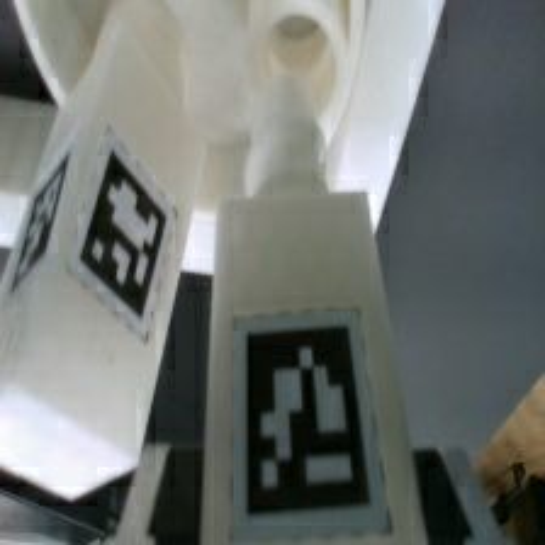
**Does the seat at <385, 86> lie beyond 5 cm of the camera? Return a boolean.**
True

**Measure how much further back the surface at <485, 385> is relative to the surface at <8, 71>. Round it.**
12 cm

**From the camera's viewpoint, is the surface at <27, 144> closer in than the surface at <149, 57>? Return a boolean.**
False

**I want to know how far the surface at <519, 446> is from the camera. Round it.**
119 cm

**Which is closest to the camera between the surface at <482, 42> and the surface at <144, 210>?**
The surface at <144, 210>

